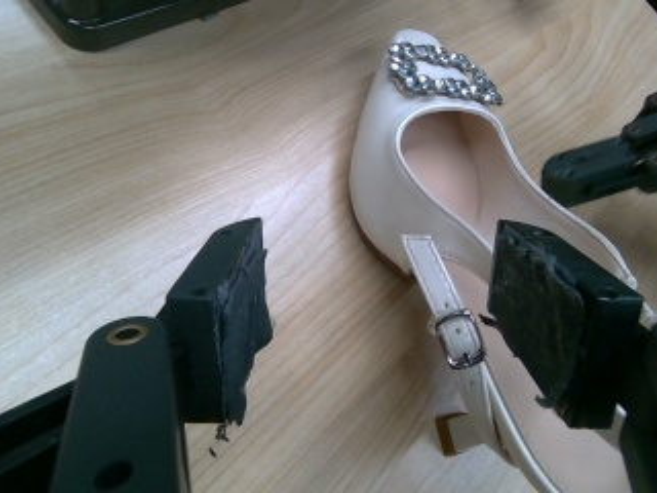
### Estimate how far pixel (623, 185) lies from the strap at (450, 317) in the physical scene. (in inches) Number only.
5.5

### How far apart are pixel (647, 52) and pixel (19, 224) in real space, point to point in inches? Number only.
20.0

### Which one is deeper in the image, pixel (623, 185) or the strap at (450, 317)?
pixel (623, 185)

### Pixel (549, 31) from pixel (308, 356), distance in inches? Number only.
13.1

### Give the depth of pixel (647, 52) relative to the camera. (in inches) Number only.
16.0

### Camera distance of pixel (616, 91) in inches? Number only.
14.2

